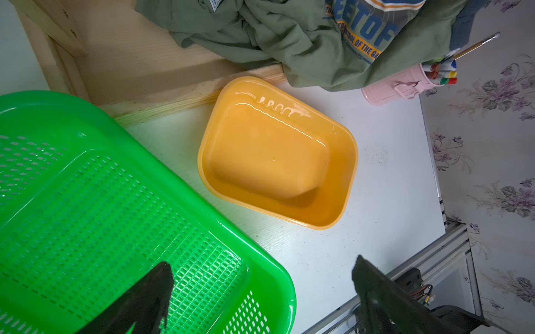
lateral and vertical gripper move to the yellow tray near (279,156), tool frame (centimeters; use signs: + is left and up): (-2.7, -5.1)
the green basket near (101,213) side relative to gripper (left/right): left
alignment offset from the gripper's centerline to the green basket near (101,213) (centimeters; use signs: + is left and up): (22.0, -8.2)
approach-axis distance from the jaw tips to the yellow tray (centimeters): 24.5
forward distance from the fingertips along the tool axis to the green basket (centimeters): 13.6
